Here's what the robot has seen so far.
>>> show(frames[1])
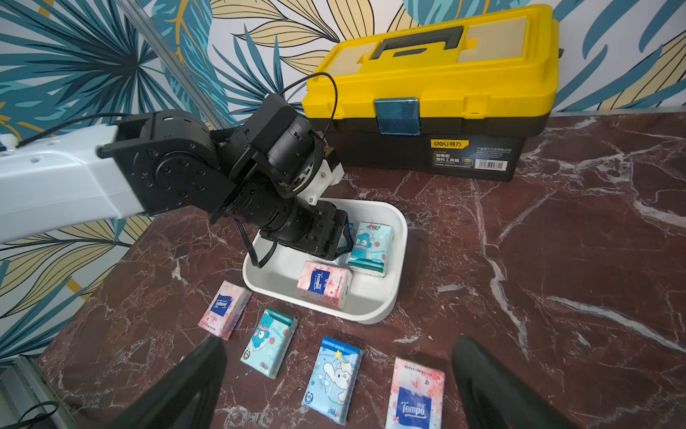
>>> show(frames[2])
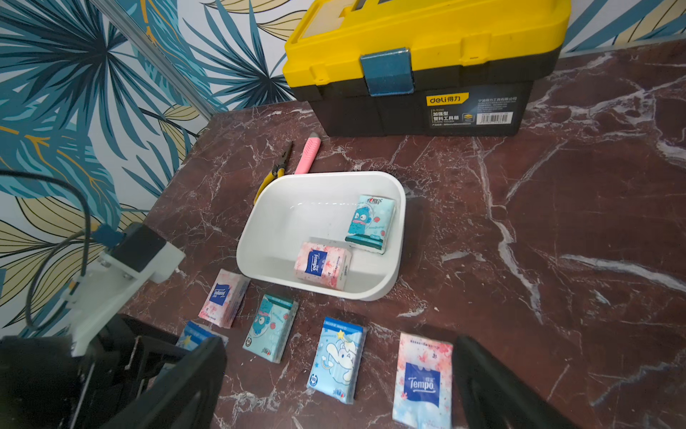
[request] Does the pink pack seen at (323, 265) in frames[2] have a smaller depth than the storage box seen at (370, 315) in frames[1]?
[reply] No.
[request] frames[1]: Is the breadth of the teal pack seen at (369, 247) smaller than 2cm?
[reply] No.
